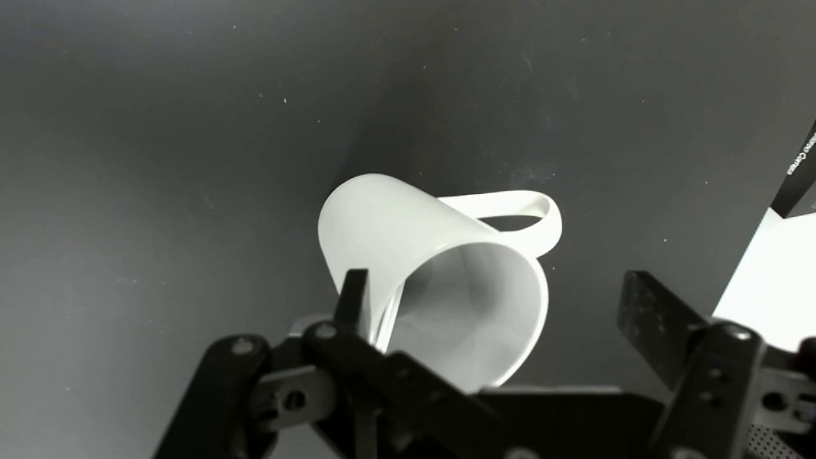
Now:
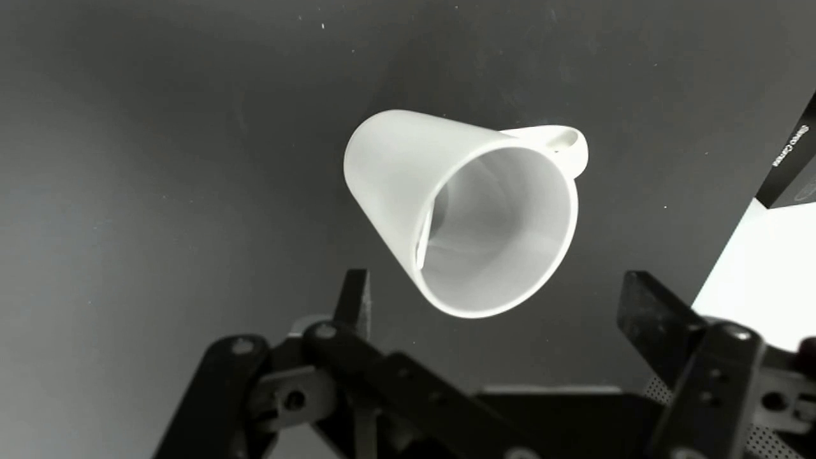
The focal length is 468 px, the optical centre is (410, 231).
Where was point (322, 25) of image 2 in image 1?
[285, 100]
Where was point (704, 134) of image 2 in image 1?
[701, 164]
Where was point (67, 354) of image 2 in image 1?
[51, 433]
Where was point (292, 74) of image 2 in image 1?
[259, 148]
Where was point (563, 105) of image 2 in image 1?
[546, 150]
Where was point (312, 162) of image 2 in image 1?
[285, 230]
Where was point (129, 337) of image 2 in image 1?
[112, 412]
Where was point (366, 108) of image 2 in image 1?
[337, 174]
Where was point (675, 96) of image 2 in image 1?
[666, 130]
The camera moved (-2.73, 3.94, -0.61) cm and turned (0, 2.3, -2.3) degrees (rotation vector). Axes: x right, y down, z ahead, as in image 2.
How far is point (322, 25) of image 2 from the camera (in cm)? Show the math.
In image 1: (285, 100)
Lens distortion: small
Corrected for the turn = (285, 100) rotated by (0, -2.3, 2.3) degrees = (270, 93)
Disparity in y = 93 - 25 = 68 px
Pixels from centre = 93 - 231 = -138 px
Depth = (focal length * move down - pixels from centre * move ahead) / disparity = (468 * 3.94 - (-138) * (-0.61)) / 68 = (1843.92 - 84.18) / 68 = 1759.74 / 68 = 25.9 cm
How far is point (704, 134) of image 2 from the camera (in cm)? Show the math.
In image 1: (701, 164)
Lens distortion: small
Corrected for the turn = (701, 164) rotated by (0, -2.3, 2.3) degrees = (678, 177)
Disparity in y = 177 - 134 = 43 px
Pixels from centre = 177 - 231 = -54 px
Depth = (focal length * move down - pixels from centre * move ahead) / disparity = (468 * 3.94 - (-54) * (-0.61)) / 43 = (1843.92 - 32.94) / 43 = 1810.98 / 43 = 42.1 cm
